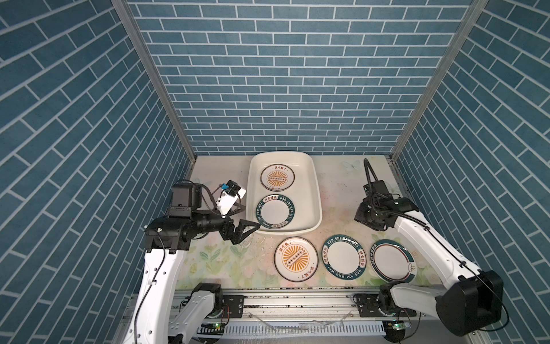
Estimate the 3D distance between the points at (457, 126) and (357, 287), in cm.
73.5
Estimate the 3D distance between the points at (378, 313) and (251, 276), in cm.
47.6
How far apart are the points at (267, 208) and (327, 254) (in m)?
0.339
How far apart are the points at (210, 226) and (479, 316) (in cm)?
60.4
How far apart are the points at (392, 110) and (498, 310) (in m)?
0.872
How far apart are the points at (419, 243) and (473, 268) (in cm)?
10.0
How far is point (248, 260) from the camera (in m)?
0.861
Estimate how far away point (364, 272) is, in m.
0.822
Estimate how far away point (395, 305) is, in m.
0.639
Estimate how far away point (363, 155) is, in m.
1.277
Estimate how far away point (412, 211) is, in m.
0.552
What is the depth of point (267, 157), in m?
1.105
